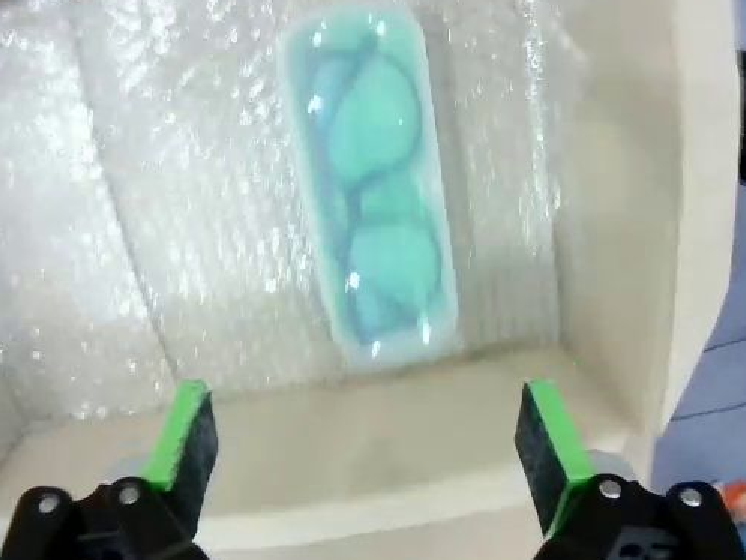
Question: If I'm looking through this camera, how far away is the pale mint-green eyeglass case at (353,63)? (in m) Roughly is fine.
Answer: Looks like 0.21 m.

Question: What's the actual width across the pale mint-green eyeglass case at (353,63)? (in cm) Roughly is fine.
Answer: 6 cm

